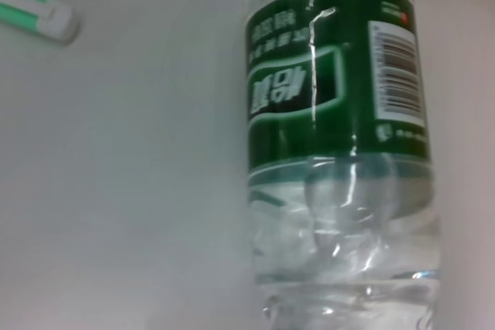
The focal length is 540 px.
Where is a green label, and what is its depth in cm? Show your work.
Location: (335, 87)
Edges: (248, 81), (419, 70)
Size in pixels = √((419 − 248)² + (81 − 70)²) = 171 px
Actual size ≈ 5.4 cm
Depth = focal length × actual size / size in pixels = 540 × 5.4 / 171 = 17.1 cm
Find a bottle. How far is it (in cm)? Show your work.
Location: (345, 224)
Edges: (248, 134), (427, 131)
Size in pixels = √((427 − 248)² + (134 − 131)²) = 179 px
Actual size ≈ 5.5 cm
Depth = focal length × actual size / size in pixels = 540 × 5.5 / 179 = 16.6 cm
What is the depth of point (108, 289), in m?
0.208
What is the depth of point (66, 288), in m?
0.209
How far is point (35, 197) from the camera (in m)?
0.220
